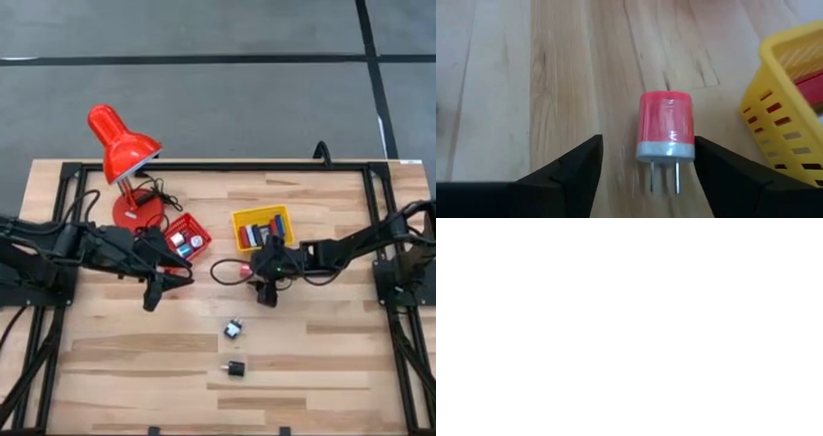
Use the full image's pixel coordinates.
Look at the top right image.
farther from viewpoint the point at x=482, y=198 vs the small red charger plug at x=666, y=130 = small red charger plug at x=666, y=130
distance from the yellow basket at x=792, y=103 to the small red charger plug at x=666, y=130 (cm) = 5.3
the yellow basket at x=792, y=103 depth from viewpoint (cm) = 7.9
the point at x=590, y=62 camera depth (cm) = 14.2
straight-line distance the point at x=482, y=198 to the point at x=590, y=62 (cm) = 11.8
the point at x=460, y=178 distance from viewpoint (cm) = 11.3
